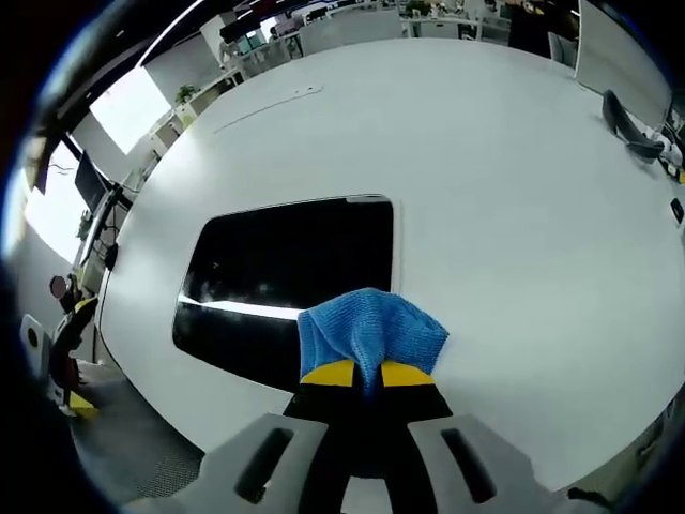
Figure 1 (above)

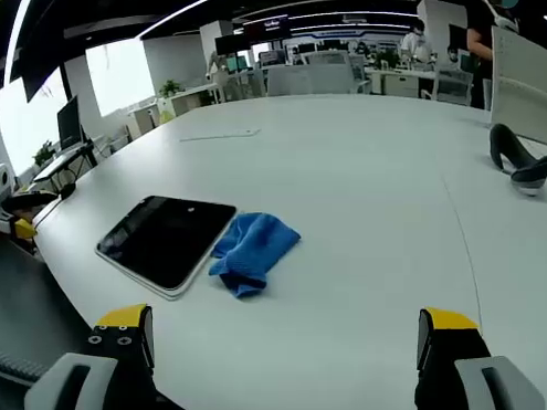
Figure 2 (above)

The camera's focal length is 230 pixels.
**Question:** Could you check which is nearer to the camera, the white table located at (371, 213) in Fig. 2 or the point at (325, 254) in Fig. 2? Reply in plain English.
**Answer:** The closer one is the point at (325, 254) in Fig. 2.

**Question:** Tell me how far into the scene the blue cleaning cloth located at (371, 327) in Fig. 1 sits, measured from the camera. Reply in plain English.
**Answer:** Around 4.0 inches.

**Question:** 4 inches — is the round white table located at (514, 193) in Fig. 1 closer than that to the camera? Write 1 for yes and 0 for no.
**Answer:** 0

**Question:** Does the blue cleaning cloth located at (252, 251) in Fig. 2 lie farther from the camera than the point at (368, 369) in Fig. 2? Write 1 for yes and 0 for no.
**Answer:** 1

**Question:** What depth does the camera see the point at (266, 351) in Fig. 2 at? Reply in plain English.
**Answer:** Close to 6.5 inches.

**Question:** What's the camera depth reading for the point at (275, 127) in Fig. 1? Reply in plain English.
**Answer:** The point at (275, 127) in Fig. 1 sits about 12.2 inches away.

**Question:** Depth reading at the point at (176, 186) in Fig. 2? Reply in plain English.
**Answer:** 17.4 inches.

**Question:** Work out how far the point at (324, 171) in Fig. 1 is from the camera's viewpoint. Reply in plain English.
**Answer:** Close to 8.6 inches.

